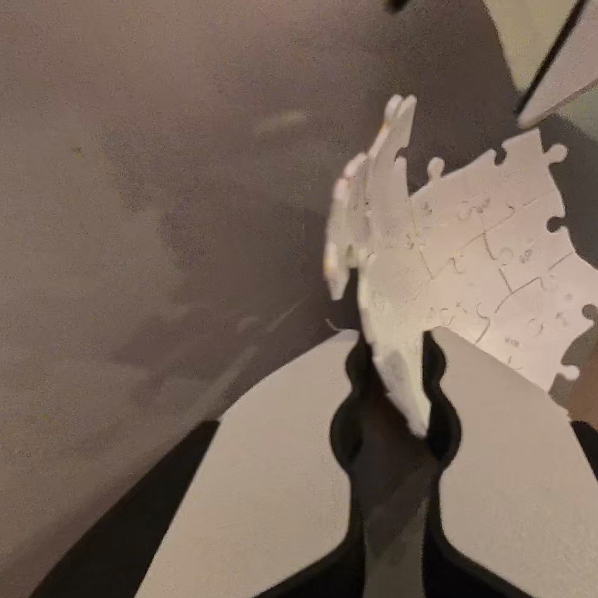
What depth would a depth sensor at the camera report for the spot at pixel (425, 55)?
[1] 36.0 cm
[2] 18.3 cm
2
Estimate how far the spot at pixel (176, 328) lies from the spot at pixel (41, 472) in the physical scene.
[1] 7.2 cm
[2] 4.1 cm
2
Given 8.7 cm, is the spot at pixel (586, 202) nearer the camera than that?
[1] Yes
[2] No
2
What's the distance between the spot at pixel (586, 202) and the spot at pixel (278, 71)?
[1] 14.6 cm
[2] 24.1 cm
1
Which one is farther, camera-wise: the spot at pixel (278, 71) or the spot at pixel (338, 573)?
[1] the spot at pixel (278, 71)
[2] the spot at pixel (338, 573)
1
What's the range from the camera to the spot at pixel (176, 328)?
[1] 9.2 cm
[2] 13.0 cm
2
